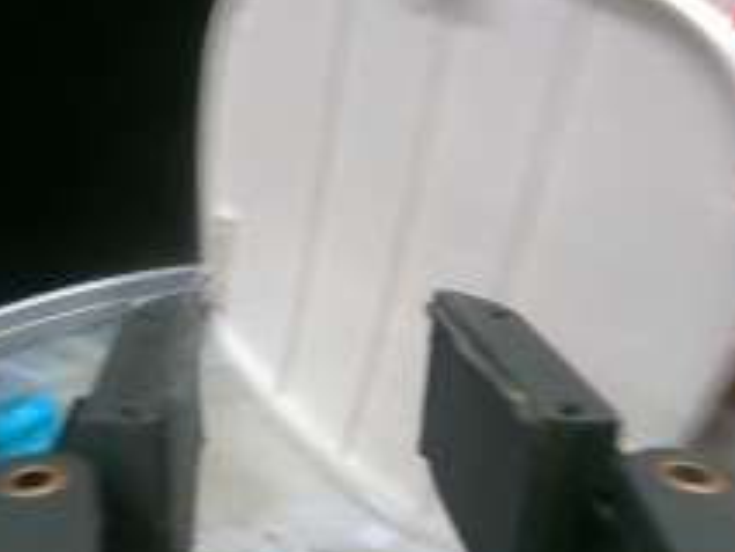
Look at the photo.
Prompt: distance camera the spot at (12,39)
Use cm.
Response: Roughly 101.1 cm.

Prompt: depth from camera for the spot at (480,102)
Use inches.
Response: 7.1 in or so.

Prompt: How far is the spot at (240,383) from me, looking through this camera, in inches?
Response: I'd say 10.4 in.

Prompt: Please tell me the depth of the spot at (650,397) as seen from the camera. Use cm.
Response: Looks like 16.4 cm.

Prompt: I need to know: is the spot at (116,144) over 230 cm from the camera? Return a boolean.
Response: false

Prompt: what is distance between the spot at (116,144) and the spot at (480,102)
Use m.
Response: Somewhere around 1.107 m.

